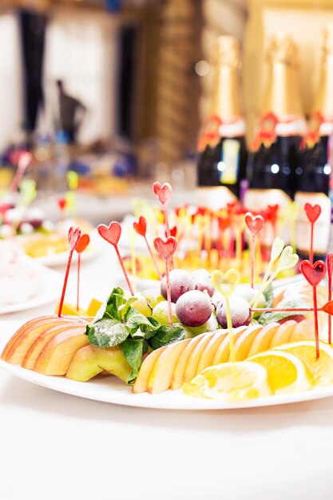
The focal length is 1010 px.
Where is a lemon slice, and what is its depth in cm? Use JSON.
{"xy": [230, 382], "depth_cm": 80.0}
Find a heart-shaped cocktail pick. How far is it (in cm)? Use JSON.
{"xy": [314, 281], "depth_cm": 79.4}
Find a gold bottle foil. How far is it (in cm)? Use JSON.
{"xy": [283, 79], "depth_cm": 137.1}
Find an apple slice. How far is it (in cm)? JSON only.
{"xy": [98, 363], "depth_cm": 82.0}
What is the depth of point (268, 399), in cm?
78.2
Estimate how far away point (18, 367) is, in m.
0.83
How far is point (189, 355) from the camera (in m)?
0.82
